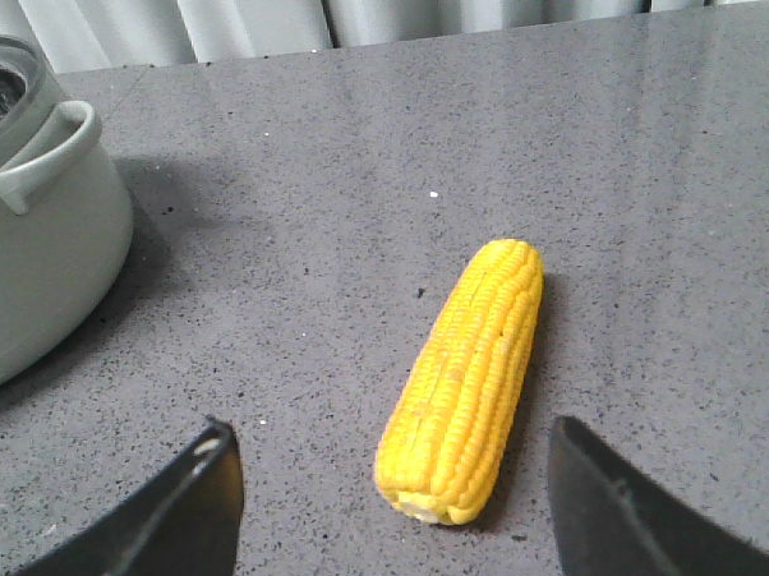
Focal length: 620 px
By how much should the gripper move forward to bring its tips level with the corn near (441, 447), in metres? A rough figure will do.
approx. 0.12 m

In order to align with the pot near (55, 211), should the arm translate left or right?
left

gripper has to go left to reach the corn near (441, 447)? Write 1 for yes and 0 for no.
0

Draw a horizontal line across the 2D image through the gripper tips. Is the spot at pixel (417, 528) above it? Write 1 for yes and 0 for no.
0

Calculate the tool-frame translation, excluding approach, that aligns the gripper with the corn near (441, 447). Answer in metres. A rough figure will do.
right by 0.02 m and down by 0.08 m

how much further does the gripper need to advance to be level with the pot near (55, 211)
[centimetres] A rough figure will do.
approx. 25 cm

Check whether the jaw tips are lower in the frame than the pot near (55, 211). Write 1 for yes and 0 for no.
1

